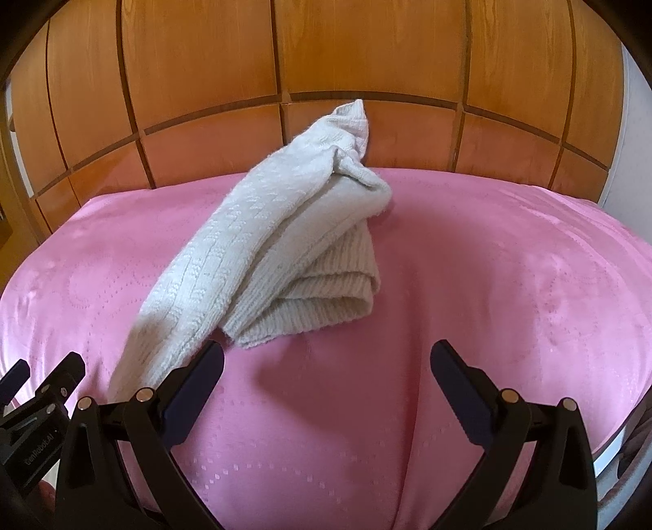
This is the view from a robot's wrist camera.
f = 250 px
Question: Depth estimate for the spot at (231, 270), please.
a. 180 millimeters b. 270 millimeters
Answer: a. 180 millimeters

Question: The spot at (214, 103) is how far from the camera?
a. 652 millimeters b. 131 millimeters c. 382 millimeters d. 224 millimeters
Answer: c. 382 millimeters

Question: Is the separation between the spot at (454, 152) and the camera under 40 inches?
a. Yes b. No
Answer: a. Yes

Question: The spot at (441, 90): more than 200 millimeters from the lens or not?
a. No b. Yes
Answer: b. Yes

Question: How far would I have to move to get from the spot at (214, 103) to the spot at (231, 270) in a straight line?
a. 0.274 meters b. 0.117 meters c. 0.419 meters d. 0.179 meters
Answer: c. 0.419 meters

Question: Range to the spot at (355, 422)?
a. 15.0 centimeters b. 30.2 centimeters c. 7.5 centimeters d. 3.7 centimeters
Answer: a. 15.0 centimeters

